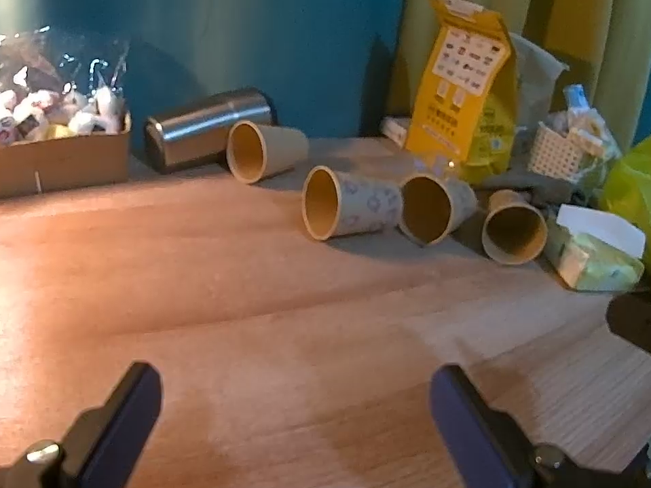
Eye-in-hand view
Q1. To reach the yellow pouch near (466, 100), which way would the paper cup near (341, 204) need to slide across the image, right or left?
A1. Right

Q2. Would the robot find the paper cup near (341, 204) narrow enough for its fingers, which open to 3.7 centimeters?
A2. No

Q3. When the yellow pouch near (466, 100) is moved to the paper cup near (341, 204), is the motion up or down in the image?
A3. Down

